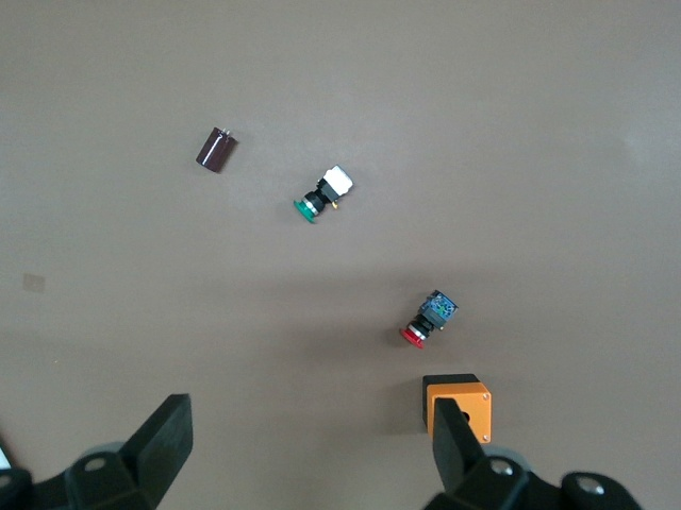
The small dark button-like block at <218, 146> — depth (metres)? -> I'd say 0.526 m.
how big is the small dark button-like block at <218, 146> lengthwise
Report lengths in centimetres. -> close to 5.3 cm
